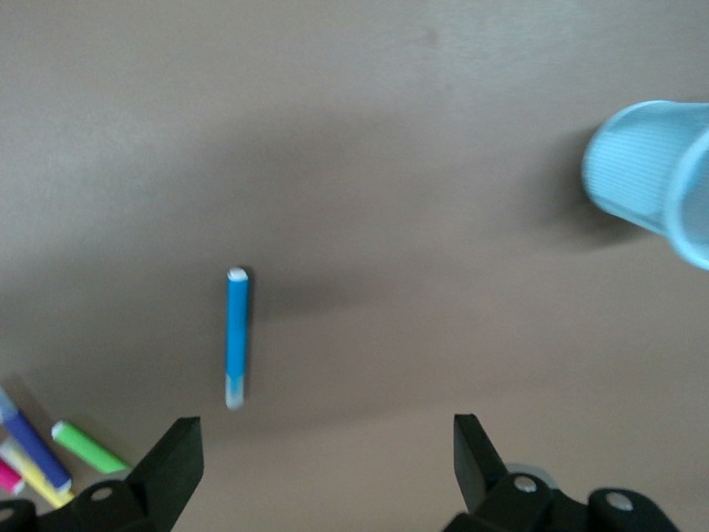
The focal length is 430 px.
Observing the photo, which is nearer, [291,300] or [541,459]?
[291,300]

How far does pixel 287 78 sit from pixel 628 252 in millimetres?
285

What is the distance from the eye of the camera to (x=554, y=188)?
1.026 ft

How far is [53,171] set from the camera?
1.070 ft

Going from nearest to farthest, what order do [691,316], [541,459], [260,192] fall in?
[260,192] → [691,316] → [541,459]

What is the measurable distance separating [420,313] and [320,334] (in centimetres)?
8.7

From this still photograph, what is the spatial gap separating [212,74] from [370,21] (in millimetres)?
114

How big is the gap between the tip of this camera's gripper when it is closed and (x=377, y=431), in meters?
0.260

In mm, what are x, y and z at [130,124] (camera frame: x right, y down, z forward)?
(-166, -104, 310)

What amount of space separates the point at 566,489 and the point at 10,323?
1.789 ft

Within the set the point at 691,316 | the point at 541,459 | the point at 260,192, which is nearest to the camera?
the point at 260,192

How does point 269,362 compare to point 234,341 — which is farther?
point 269,362

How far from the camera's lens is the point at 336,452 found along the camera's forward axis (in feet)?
1.366

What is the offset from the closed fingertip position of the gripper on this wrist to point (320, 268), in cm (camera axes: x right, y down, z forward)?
(-1.8, -5.9, 18.2)

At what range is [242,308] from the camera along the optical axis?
34.8 centimetres

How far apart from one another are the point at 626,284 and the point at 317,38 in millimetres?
297

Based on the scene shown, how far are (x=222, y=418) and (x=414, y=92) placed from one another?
333 mm

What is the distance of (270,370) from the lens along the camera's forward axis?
1.261 feet

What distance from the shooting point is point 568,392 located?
0.378 meters

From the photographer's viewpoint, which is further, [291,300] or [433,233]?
[291,300]

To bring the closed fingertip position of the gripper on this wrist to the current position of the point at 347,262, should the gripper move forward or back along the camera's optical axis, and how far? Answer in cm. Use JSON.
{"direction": "forward", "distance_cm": 17.8}

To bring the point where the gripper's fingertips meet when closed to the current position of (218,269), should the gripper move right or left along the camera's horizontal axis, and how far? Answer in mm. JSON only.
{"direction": "left", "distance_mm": 102}

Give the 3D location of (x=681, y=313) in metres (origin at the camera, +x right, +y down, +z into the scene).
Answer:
(0.264, 0.037, 0.345)

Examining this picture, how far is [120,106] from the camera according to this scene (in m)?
0.306

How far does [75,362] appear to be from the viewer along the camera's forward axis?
15.40 inches

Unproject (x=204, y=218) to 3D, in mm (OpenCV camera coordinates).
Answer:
(-119, -38, 334)

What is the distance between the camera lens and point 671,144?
0.226 meters
